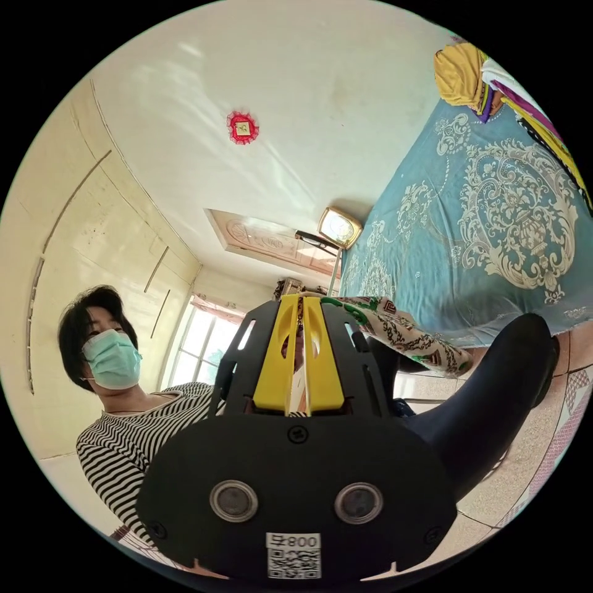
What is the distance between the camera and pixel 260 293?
4326 millimetres

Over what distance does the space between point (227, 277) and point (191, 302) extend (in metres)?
1.204

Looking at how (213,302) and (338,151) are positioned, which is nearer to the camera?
(338,151)

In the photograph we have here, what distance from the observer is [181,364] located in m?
4.104

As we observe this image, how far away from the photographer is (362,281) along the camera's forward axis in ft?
4.066

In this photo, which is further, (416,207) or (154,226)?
(154,226)

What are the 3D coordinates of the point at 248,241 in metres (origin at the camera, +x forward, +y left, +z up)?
(2.908, 0.916, 1.055)

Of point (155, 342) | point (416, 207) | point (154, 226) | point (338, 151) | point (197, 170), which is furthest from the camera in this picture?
point (155, 342)

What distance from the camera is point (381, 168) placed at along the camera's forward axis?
1012mm

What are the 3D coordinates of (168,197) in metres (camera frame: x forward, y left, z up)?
(1.961, 2.052, 1.601)

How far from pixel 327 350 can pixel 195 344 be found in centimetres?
524.4

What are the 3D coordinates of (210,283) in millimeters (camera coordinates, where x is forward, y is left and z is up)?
(4305, 2385, 462)

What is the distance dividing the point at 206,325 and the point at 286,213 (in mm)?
3907

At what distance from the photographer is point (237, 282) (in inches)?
171.04

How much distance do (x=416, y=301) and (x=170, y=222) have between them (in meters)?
3.956

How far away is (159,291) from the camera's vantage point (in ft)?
10.149

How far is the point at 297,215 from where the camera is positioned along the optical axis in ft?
6.112

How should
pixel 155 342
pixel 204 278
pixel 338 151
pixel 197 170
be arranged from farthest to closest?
pixel 204 278, pixel 155 342, pixel 197 170, pixel 338 151

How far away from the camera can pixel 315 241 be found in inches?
86.36

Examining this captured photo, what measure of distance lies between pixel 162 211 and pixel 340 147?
3187 mm

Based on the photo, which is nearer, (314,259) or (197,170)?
(197,170)

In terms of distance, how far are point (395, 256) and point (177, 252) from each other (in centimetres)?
421.7

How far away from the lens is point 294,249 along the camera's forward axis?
2740 millimetres
